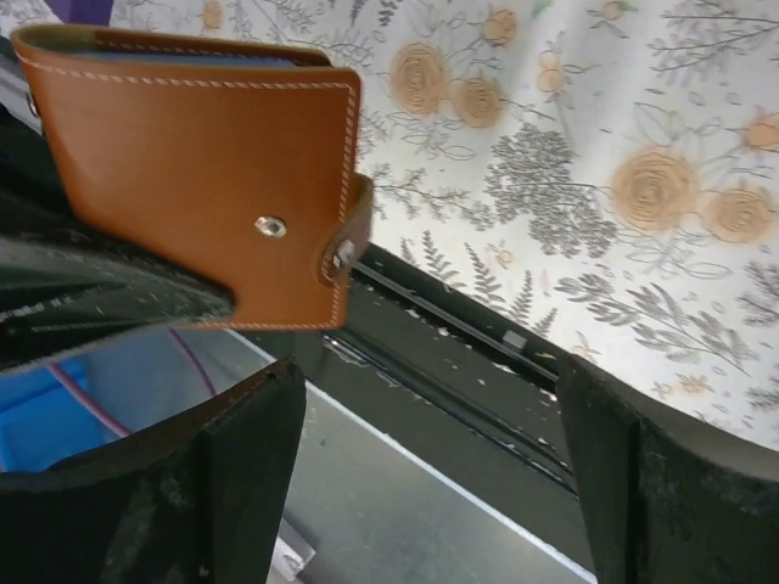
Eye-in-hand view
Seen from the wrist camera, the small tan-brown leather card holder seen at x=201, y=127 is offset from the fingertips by 58 mm to the left.
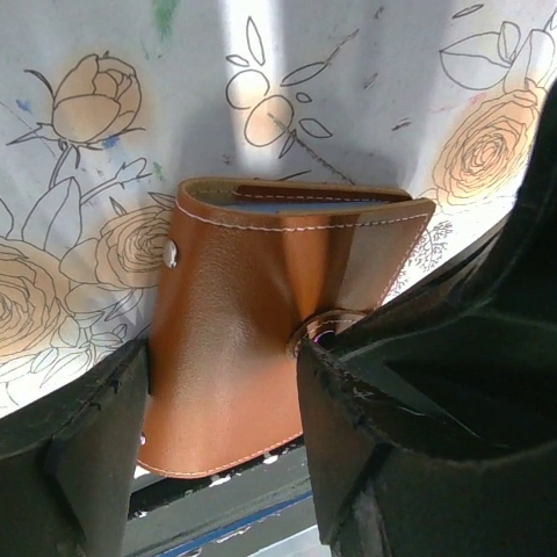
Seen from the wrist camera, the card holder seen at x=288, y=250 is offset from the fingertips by 17 mm to the right.
